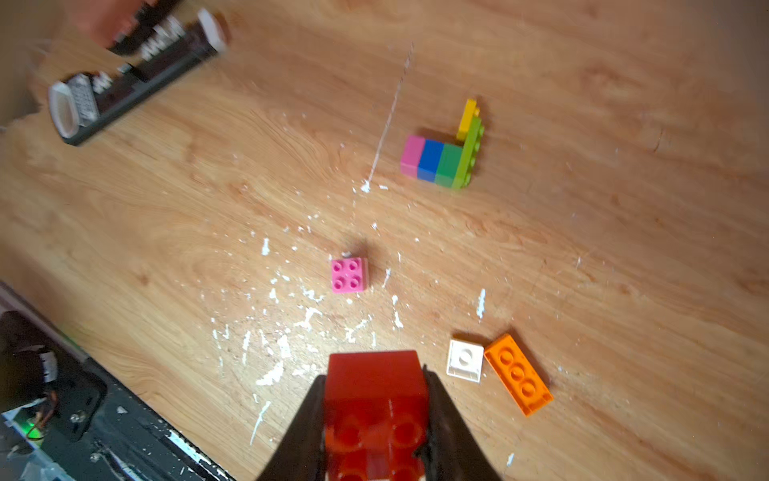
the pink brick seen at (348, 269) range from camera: 27.5 cm.
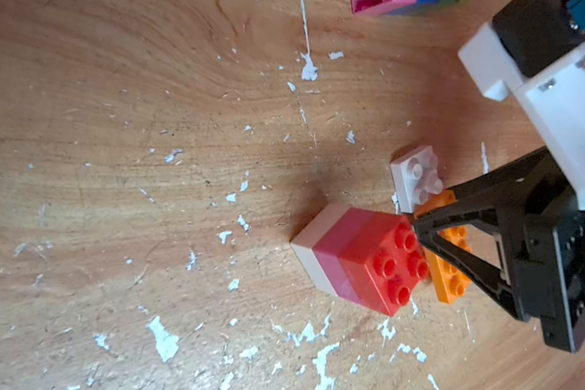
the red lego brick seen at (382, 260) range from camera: 19.2 cm.
